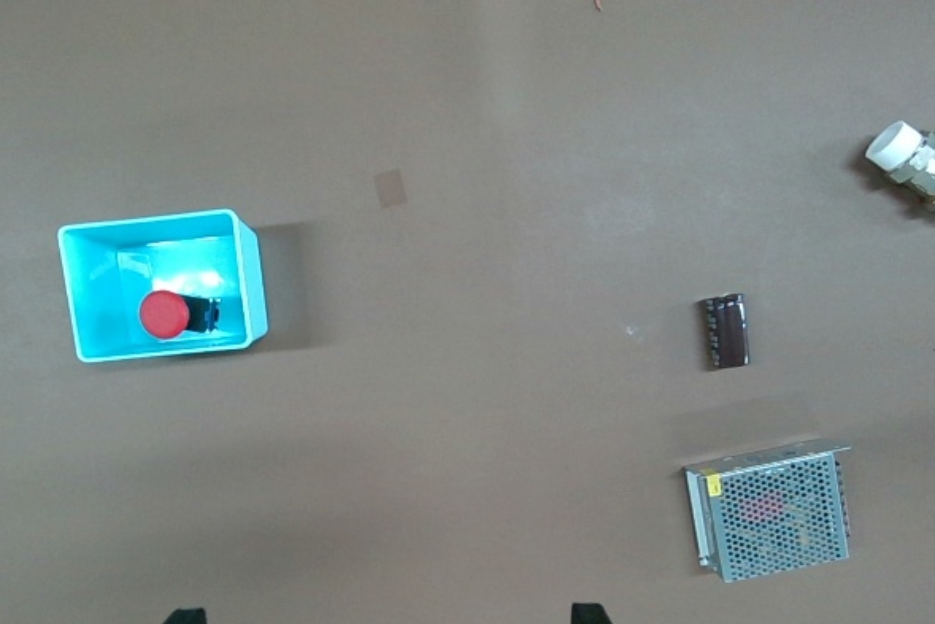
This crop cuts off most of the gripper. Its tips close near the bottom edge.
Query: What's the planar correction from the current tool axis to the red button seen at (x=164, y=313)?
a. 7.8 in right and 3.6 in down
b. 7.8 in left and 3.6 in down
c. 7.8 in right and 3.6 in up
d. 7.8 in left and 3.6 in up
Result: d. 7.8 in left and 3.6 in up
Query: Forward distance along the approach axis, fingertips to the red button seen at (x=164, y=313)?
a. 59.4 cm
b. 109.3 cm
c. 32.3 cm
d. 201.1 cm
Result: c. 32.3 cm
